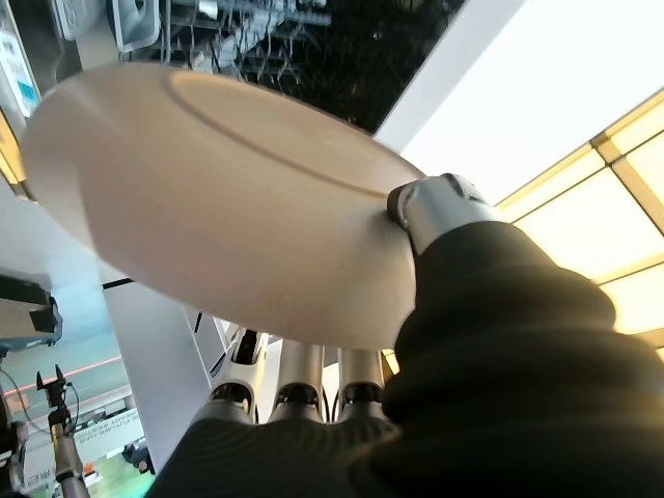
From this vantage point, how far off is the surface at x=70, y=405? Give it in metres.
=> ~1.51 m
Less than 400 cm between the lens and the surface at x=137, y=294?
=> yes
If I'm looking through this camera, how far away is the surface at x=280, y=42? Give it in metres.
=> ~0.47 m
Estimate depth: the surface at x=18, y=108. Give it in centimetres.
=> ~35 cm
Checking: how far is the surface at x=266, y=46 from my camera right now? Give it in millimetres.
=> ~469 mm
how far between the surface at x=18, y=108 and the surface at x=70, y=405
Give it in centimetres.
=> ~170 cm
